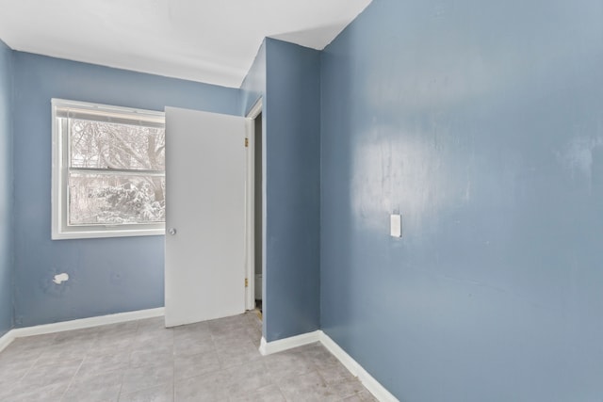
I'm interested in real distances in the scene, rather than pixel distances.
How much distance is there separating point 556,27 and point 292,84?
5.60 ft

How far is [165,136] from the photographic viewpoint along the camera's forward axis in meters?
2.63

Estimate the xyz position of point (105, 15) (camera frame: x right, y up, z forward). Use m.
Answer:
(-1.42, 1.34, 2.01)

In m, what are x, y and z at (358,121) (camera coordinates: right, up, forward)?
(0.39, 0.55, 1.93)

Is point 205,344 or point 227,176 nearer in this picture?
point 205,344

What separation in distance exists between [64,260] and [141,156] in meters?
1.20

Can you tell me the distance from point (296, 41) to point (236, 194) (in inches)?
60.1

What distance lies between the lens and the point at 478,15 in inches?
46.5

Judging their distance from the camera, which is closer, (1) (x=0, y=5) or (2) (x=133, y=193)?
(1) (x=0, y=5)

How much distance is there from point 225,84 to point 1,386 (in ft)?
10.1

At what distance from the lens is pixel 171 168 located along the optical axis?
8.70ft

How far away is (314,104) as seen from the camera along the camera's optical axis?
2.38 meters

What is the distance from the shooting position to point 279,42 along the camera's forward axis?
2287mm

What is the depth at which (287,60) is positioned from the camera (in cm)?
230

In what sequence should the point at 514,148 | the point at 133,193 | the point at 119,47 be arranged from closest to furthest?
the point at 514,148, the point at 119,47, the point at 133,193

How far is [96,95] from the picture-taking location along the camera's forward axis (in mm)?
2729

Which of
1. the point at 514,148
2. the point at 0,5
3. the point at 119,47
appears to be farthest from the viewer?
the point at 119,47

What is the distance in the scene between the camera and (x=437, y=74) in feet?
4.46

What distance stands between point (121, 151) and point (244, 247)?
1.60 m

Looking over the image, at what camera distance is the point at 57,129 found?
260 cm

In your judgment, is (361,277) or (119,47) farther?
(119,47)

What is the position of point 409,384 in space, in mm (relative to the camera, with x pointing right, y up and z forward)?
(589, -1002, 1520)

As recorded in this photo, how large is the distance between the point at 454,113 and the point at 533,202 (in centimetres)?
51
